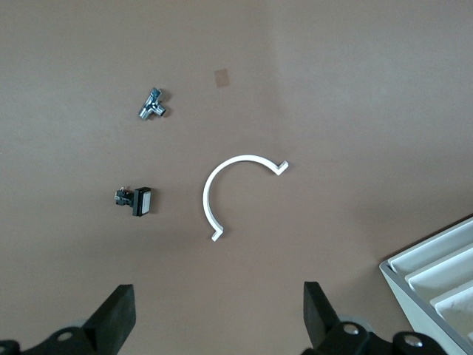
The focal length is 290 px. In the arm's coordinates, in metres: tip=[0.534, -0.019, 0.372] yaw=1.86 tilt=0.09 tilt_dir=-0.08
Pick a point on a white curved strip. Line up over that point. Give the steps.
White curved strip: pixel (206, 194)
Spot straight below the gripper: (240, 178)
Offset right in the image ≈ -0.061 m
Offset up in the image ≈ -0.024 m
Image right, in the arm's axes = (cos(yaw), sin(yaw)) = (cos(1.86), sin(1.86)) = (-0.285, 0.958)
Image up, in the arm's axes = (-sin(yaw), cos(yaw)) = (-0.958, -0.285)
Move = offset right × image right + offset up × image up = -0.061 × (-0.285, 0.958) + (-0.024) × (-0.958, -0.285) = (0.040, -0.052) m
Goal = tip + move = (0.534, -0.019) + (0.040, -0.052) = (0.574, -0.071) m
Distance to move = √(0.040² + (-0.052)²) = 0.066 m
Lined up before moving (within 0.02 m)? 0.066 ≥ 0.02, so no
